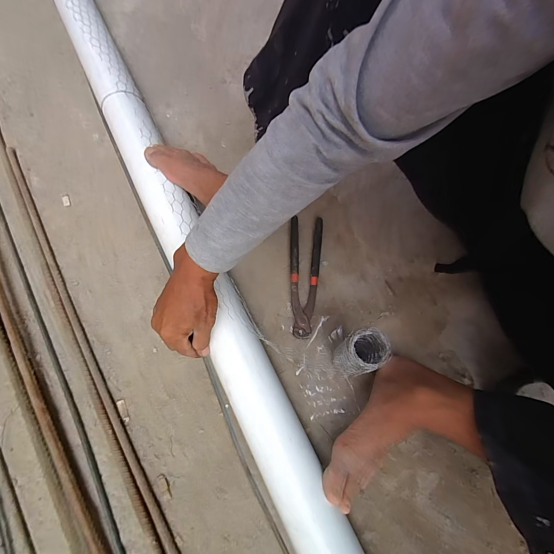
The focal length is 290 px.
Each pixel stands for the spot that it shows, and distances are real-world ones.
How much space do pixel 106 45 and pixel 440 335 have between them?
2.687 ft

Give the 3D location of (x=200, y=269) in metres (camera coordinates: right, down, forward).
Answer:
(-0.086, -0.008, 0.326)

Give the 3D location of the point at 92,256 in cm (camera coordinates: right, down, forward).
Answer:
(-32.4, -3.6, 50.6)

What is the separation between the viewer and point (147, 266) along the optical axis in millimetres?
506

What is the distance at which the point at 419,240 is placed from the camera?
53.2cm

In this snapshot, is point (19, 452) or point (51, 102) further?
point (51, 102)

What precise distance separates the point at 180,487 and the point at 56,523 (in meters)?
0.16

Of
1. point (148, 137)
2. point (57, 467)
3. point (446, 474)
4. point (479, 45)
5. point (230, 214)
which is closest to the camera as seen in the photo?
point (479, 45)

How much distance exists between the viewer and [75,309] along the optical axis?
18.38 inches

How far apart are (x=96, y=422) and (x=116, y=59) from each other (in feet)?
2.14

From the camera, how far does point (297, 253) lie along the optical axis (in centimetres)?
51.4

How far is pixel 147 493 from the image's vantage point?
0.39 meters

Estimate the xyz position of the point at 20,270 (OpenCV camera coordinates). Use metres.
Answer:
(-0.439, -0.011, 0.489)

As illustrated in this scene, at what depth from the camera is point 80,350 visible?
1.463 feet

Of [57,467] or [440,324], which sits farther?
[440,324]

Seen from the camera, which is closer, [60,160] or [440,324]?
[440,324]

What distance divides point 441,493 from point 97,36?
990mm

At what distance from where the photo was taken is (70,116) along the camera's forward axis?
23.47 inches

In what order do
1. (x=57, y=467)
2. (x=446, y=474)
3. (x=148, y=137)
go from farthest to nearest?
1. (x=148, y=137)
2. (x=446, y=474)
3. (x=57, y=467)

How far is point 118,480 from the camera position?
0.40 m

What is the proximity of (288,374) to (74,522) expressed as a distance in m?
0.34

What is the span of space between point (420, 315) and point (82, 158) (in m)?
0.70

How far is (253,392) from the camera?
38.3cm
